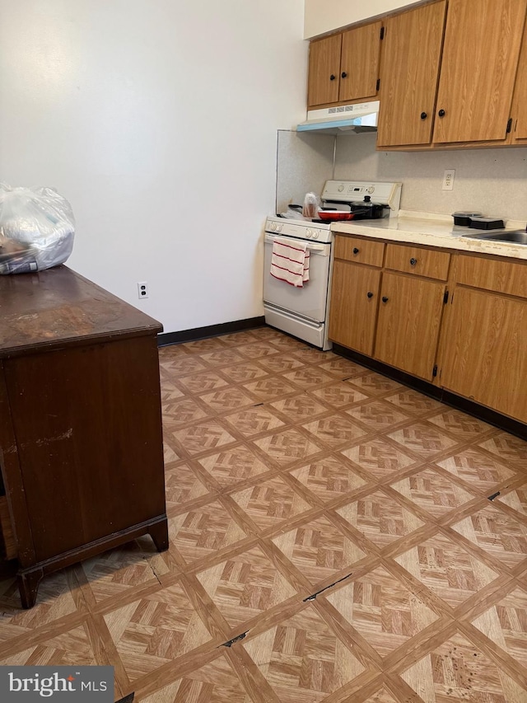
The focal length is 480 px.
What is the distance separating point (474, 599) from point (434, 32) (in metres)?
2.83

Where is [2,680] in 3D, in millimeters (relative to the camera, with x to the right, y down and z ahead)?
(-643, 811, 1192)

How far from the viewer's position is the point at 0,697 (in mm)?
1144

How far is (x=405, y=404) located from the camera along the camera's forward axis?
2.74m

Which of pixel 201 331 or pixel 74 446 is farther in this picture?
pixel 201 331

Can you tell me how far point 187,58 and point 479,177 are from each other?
2.00m

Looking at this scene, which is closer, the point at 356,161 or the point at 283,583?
the point at 283,583

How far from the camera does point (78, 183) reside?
296 centimetres

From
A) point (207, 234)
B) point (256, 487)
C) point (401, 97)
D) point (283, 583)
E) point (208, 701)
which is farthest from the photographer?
point (207, 234)

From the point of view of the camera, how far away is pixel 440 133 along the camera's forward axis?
9.05 ft

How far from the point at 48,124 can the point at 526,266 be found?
2.66 meters

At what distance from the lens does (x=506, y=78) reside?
93.4 inches

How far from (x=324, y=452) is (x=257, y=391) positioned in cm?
72

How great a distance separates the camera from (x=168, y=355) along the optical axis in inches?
133

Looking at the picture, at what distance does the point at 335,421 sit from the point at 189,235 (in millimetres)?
1766

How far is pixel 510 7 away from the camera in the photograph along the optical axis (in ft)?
7.54

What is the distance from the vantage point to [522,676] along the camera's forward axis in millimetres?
1249

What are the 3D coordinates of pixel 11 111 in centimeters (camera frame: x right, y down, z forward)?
(-139, -132, 267)

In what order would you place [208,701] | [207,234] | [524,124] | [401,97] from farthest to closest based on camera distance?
1. [207,234]
2. [401,97]
3. [524,124]
4. [208,701]

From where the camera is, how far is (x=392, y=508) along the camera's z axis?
188 centimetres

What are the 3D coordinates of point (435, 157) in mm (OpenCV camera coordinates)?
(1131, -1281, 3184)

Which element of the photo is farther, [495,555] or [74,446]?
[495,555]

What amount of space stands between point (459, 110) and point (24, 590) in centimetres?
293
